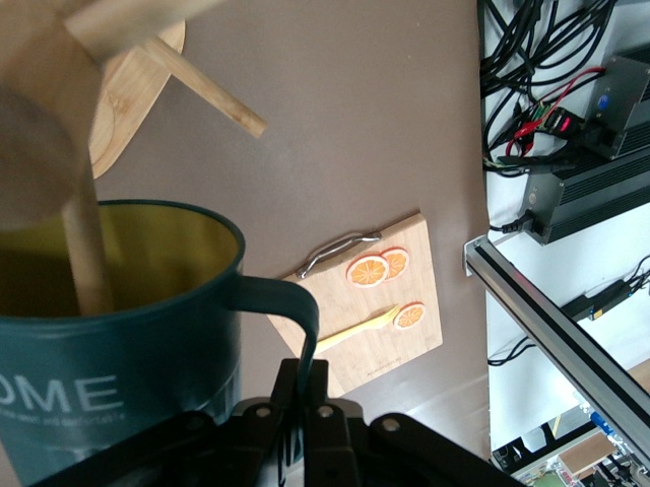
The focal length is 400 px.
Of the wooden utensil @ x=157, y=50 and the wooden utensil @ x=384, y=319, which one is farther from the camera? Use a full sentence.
Between the wooden utensil @ x=384, y=319 and the wooden utensil @ x=157, y=50, the one lying at greater depth is the wooden utensil @ x=384, y=319.

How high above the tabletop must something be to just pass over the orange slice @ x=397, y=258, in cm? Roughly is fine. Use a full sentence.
Measured up from the tabletop, the highest point of the orange slice @ x=397, y=258 is at 2 centimeters.

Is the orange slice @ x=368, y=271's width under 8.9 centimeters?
yep

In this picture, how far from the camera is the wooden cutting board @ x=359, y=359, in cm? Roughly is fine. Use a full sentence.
Relative to the camera, the wooden cutting board @ x=359, y=359 sits at a depth of 66 centimeters.

